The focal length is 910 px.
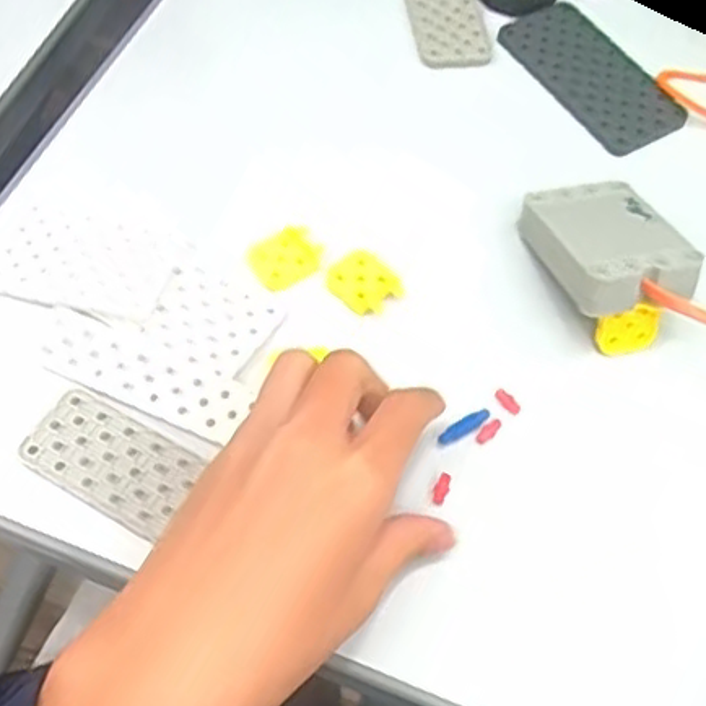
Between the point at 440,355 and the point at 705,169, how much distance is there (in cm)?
17.8

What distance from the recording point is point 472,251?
1.337 ft

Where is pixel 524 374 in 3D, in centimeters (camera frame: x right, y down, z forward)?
(7.2, 0.9, 37.9)

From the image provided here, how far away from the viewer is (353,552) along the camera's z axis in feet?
0.888

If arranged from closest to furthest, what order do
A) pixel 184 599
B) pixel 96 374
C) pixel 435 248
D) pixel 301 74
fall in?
pixel 184 599, pixel 96 374, pixel 435 248, pixel 301 74

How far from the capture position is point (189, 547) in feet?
0.858

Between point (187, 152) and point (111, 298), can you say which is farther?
point (187, 152)

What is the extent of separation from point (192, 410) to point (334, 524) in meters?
0.111

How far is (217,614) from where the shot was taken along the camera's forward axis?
248 mm

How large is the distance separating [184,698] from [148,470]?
118 mm

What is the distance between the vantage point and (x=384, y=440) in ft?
0.933

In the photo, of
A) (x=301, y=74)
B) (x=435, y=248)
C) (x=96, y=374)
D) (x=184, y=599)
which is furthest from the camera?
(x=301, y=74)

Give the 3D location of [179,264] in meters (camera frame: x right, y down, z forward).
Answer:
(-0.074, -0.038, 0.389)

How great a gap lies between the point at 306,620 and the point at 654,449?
0.586 feet

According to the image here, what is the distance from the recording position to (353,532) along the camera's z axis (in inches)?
10.56

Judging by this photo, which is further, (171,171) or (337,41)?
(337,41)

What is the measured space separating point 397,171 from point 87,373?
17.1 cm

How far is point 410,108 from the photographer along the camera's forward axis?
455 mm

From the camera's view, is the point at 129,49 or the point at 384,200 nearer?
the point at 384,200

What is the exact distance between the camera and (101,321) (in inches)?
14.58

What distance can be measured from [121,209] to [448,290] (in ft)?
0.483

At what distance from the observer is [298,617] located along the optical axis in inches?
10.00

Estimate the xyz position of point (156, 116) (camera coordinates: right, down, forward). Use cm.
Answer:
(-9.3, -11.2, 43.9)
